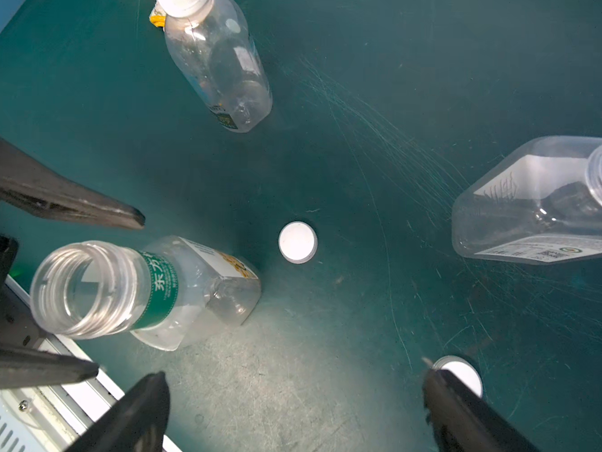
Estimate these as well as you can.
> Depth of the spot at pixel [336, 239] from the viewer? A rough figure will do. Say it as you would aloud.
thirty-two centimetres
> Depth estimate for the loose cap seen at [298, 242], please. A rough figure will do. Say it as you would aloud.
thirty-two centimetres
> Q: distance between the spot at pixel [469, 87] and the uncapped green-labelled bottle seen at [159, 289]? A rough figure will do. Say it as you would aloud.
thirty-seven centimetres
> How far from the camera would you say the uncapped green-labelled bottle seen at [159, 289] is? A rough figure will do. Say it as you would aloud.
sixteen centimetres
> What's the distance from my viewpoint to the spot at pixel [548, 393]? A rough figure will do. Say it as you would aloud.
twenty-eight centimetres
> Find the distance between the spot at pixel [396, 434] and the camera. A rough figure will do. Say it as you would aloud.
twenty-eight centimetres
